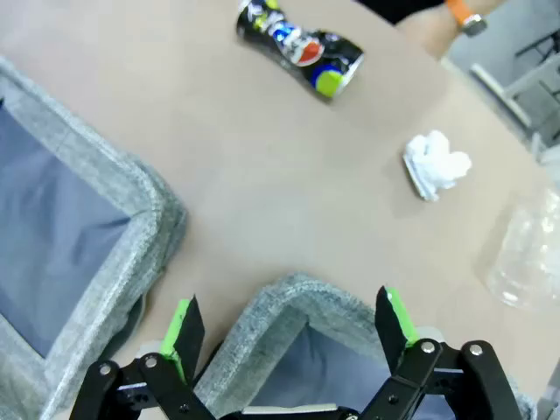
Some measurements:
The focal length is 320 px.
**Question:** camera to pixel column 381, row 38 distance pls
Tell me briefly.
**Answer:** It's roughly 29.3cm from the lens.

**Question:** From the camera, how far is the white paper ball at pixel column 436, row 164? Tell me briefly.
**Answer:** 24.9cm.

**Question:** From the viewpoint of this shot, is the dark blue can at pixel column 303, row 43 under 60cm away? (Y/N)
**Answer:** Y

